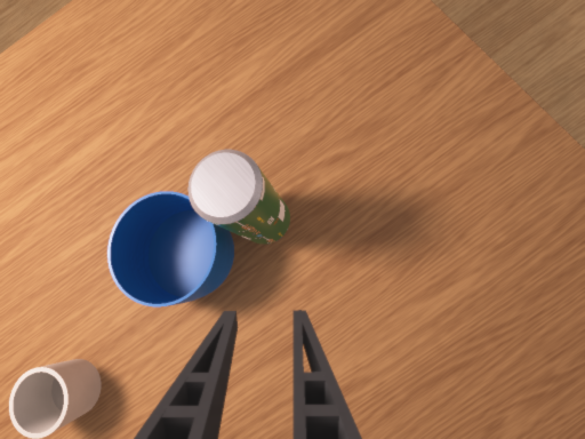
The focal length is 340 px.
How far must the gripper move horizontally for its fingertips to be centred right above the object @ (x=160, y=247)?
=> Approximately 14.1 centimetres
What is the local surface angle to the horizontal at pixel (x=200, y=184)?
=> Approximately 0 degrees
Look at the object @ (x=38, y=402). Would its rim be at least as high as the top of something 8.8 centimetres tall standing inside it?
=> No
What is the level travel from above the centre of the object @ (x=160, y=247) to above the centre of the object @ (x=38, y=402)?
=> Approximately 18.2 centimetres
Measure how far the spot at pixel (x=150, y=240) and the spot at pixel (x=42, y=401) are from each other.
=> Approximately 18.9 centimetres
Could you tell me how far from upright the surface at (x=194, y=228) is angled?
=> Approximately 90 degrees
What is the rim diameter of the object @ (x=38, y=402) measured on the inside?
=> Approximately 5.2 centimetres
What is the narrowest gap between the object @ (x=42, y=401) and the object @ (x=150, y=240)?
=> Approximately 10.1 centimetres
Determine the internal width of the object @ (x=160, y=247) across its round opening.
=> Approximately 9.8 centimetres
